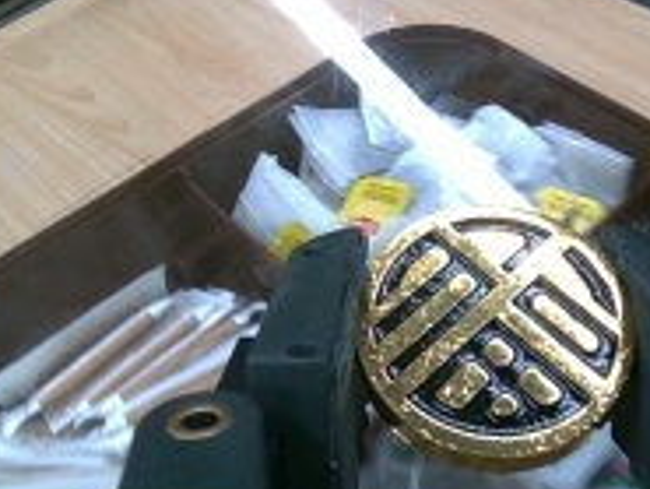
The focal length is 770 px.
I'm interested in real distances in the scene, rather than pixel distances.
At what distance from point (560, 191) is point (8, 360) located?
0.657 feet

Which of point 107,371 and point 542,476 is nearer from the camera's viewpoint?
point 542,476

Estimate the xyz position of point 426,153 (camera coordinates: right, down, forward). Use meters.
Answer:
(0.039, -0.035, 0.286)

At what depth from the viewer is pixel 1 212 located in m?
0.38

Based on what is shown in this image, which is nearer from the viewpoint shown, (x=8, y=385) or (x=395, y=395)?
(x=395, y=395)

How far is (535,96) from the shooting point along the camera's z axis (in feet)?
0.95

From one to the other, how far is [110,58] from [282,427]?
406 millimetres

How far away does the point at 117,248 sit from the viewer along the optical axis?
28.6 centimetres

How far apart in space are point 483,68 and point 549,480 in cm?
17.3

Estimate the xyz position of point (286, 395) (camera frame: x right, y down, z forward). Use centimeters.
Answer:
(-0.3, 1.4, 7.3)

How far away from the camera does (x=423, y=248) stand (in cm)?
9.4

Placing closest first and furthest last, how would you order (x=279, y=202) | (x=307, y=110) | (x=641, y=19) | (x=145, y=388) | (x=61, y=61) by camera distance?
(x=145, y=388) → (x=279, y=202) → (x=307, y=110) → (x=641, y=19) → (x=61, y=61)

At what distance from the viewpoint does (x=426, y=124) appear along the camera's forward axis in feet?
0.99

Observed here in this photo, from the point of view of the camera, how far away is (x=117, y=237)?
28.5 centimetres

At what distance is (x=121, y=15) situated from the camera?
0.47m

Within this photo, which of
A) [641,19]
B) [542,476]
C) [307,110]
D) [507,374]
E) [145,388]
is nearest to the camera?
[507,374]

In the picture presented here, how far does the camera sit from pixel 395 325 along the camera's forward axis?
0.294 feet

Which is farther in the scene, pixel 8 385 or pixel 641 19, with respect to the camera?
pixel 641 19

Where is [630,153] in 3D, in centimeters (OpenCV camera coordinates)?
(11.1, -3.3, 26.6)

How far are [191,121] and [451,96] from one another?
145 mm

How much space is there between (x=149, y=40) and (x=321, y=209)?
22.3 centimetres

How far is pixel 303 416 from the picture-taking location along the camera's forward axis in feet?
0.24

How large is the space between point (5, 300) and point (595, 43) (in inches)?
11.81
